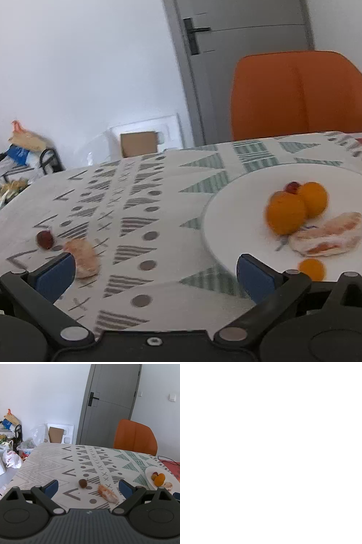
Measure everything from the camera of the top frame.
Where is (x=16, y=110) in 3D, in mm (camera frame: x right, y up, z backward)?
(-1232, 552, -1735)

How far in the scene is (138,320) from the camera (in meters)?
0.205

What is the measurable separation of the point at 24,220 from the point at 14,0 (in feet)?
6.216

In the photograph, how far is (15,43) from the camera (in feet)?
4.913

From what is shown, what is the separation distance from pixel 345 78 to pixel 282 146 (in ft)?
1.413

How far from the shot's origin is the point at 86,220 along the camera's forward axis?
1.157 feet

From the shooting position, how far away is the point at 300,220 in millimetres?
248

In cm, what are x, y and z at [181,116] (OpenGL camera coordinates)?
(0.9, 41.5, -171.6)

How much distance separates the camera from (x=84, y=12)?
1.417 metres

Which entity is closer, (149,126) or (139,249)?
(139,249)

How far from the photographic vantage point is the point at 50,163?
5.881ft

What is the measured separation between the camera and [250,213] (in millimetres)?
290

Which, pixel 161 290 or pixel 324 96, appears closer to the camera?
pixel 161 290

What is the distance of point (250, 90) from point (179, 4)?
3.590 feet

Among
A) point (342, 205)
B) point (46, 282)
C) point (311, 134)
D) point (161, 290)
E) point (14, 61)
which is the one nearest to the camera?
point (46, 282)

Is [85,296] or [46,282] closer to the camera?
[46,282]

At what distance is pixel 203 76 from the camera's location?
5.209ft

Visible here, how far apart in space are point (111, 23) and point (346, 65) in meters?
1.384

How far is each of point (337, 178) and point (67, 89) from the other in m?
1.790

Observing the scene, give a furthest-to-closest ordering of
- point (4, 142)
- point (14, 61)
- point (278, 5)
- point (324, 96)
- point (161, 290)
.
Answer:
point (4, 142) > point (14, 61) > point (278, 5) > point (324, 96) > point (161, 290)

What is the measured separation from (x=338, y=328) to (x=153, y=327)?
7.00 inches

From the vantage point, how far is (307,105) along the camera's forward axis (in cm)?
71.6

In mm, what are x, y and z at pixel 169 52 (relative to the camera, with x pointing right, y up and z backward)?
(-57, 788, -1534)
